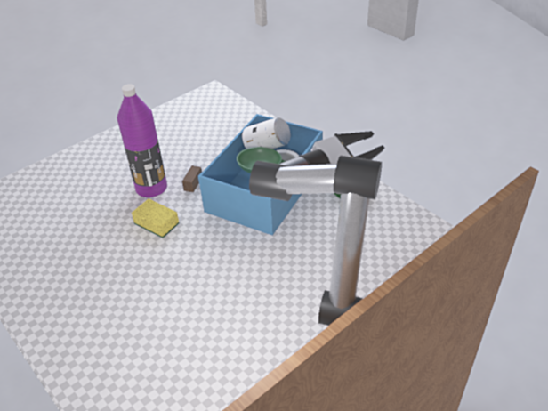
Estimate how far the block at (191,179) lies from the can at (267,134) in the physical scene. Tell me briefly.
About 0.24m apart.
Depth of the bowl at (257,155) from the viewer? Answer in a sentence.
I'd estimate 1.54m.
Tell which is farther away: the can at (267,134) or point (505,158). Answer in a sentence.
I'd go with point (505,158).
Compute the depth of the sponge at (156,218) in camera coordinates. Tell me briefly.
1.46m or so.
